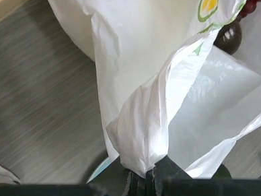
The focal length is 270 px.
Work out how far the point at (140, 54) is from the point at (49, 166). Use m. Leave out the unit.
0.179
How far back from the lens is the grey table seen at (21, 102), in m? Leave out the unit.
0.302
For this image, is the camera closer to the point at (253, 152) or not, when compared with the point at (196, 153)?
No
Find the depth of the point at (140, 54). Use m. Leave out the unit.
0.224
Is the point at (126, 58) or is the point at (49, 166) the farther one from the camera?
point at (49, 166)
